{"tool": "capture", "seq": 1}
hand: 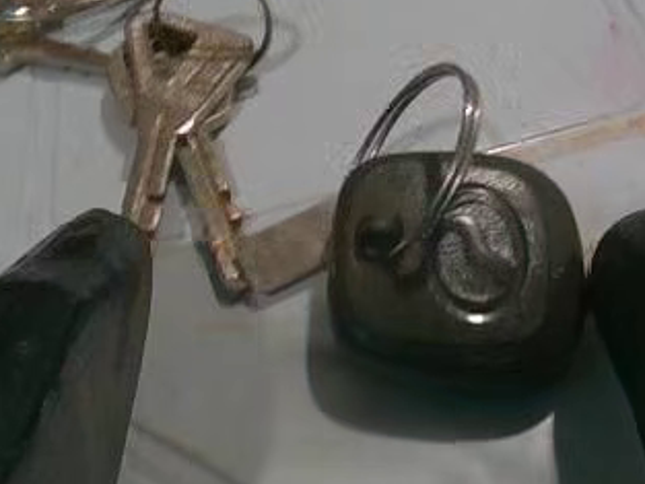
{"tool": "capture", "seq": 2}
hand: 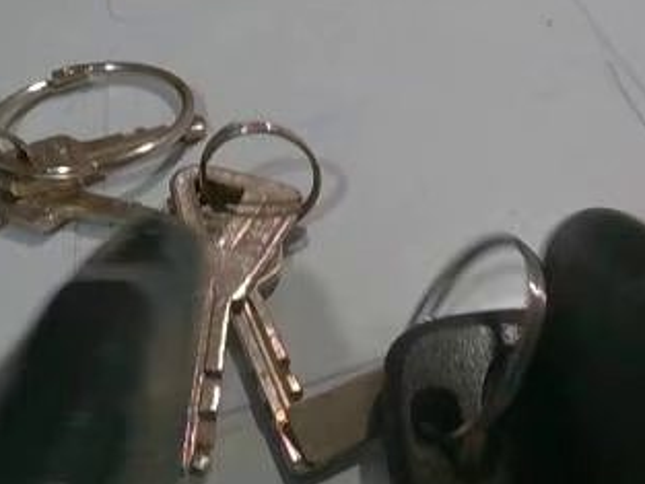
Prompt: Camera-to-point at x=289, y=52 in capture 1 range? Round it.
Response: 6 inches

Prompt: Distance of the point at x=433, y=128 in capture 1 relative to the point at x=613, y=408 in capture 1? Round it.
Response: 2 inches

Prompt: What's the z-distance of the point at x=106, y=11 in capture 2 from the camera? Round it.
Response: 7 inches

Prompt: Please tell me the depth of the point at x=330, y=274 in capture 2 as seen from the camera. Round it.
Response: 5 inches

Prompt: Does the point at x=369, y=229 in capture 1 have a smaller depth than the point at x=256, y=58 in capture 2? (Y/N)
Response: Y

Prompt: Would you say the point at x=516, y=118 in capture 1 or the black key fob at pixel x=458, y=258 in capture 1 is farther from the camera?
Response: the point at x=516, y=118 in capture 1

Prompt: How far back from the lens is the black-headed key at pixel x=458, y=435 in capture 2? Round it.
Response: 4 inches

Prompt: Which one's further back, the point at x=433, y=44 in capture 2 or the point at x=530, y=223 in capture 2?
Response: the point at x=433, y=44 in capture 2

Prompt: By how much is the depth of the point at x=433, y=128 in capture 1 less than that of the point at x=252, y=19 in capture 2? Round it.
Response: 2 inches

